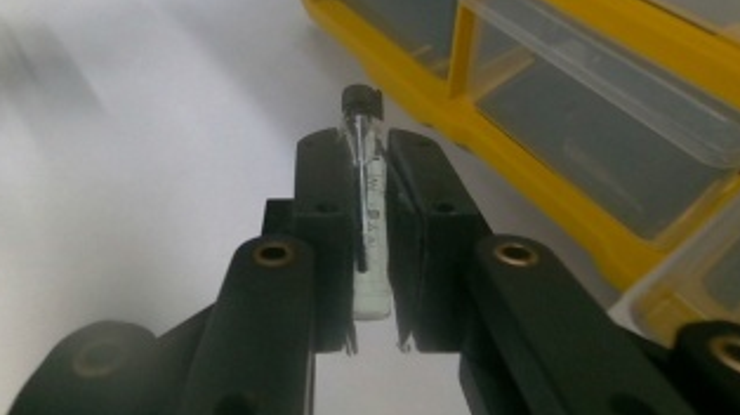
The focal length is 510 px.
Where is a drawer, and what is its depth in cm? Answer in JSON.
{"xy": [618, 147], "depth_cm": 19.6}
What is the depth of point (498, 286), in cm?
6.3
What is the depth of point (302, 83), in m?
0.325
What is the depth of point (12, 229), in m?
0.275
